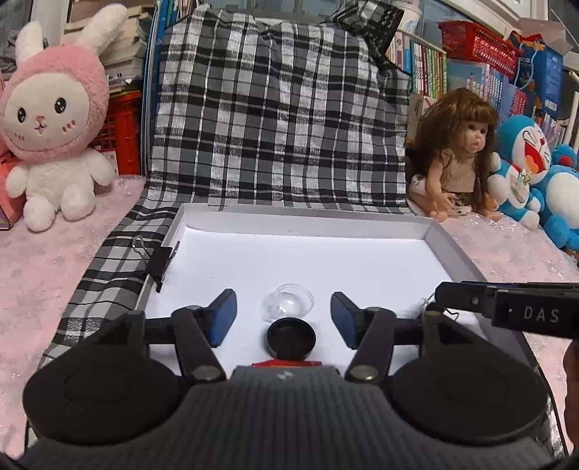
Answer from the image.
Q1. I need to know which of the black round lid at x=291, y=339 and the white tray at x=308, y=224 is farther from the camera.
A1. the white tray

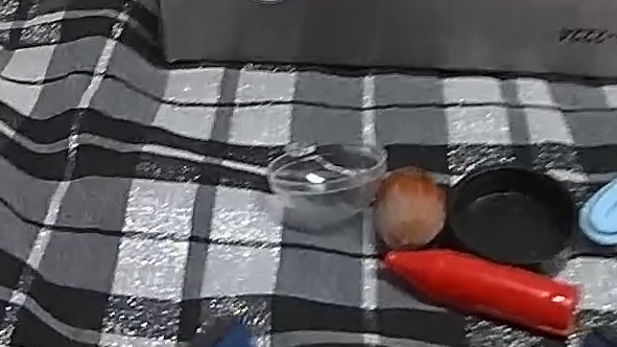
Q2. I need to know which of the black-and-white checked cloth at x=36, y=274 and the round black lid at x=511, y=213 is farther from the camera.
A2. the round black lid

